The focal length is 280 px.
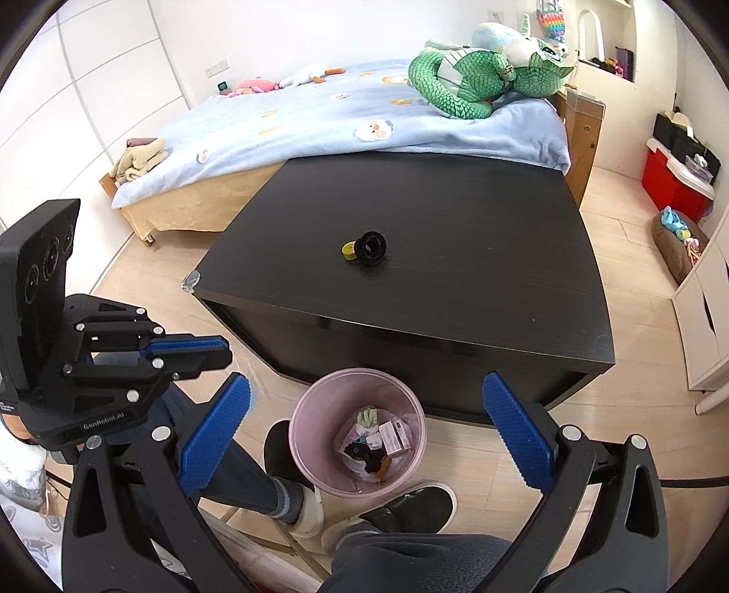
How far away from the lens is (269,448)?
518 mm

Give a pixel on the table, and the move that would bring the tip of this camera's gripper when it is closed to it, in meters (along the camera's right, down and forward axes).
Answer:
(479, 218), offset (0.155, -0.141, 0.221)

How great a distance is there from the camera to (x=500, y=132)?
42.9 cm

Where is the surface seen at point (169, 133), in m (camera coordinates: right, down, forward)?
(-1.057, -0.878, 1.061)

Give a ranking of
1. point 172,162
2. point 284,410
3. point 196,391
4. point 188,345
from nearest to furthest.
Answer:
point 188,345
point 284,410
point 196,391
point 172,162

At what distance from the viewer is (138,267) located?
3.961ft

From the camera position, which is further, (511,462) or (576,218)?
(511,462)

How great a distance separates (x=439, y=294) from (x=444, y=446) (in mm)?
404

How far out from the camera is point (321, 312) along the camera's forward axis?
0.996ft

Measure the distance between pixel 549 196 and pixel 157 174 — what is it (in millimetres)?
1199

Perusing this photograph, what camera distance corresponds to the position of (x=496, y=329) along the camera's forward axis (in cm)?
25.2

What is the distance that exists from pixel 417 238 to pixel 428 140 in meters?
0.26

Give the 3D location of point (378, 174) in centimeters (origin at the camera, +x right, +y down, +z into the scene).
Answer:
(2.5, -21.3, 46.1)

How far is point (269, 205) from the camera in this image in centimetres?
46.8

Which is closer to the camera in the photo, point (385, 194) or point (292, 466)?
point (385, 194)

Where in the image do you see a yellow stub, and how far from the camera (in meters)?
[349,251], 0.337 meters

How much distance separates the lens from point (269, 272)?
1.182 ft

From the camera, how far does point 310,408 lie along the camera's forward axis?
44.1 centimetres

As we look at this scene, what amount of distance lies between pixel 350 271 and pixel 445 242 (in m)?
0.12
